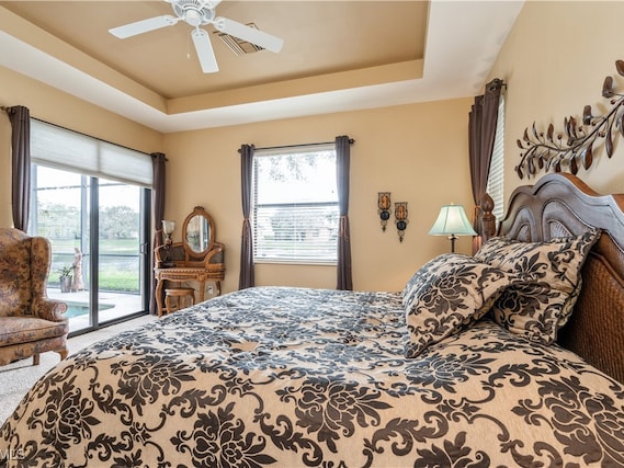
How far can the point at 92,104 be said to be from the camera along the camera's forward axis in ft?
11.8

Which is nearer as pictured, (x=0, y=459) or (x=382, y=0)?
(x=0, y=459)

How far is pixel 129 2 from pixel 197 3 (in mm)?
818

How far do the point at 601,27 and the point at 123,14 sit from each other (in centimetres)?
304

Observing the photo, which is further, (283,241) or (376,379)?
(283,241)

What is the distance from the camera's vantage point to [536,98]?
1955mm

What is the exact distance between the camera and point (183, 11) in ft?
6.73

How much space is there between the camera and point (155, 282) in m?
4.42

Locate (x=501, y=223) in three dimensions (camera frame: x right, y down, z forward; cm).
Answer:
(125, -7, 216)

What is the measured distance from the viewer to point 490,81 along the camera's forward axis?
2863 mm

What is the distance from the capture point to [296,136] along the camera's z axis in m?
4.09

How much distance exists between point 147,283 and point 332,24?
13.2ft

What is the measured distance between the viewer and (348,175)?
12.6 feet

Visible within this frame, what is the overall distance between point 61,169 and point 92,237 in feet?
2.76

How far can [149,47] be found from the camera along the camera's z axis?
288 centimetres

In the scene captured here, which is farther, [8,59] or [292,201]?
[292,201]

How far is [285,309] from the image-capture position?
1848 millimetres

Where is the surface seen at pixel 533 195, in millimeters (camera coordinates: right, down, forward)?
(1091, -188, 1616)

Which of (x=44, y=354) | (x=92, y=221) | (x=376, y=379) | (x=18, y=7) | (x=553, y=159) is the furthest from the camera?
(x=92, y=221)

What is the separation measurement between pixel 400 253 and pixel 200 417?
318 cm

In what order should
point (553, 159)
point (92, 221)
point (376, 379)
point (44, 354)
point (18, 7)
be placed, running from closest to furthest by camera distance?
point (376, 379) → point (553, 159) → point (18, 7) → point (44, 354) → point (92, 221)

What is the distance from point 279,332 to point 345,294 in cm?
103

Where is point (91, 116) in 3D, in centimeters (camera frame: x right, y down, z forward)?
(-256, -136, 360)
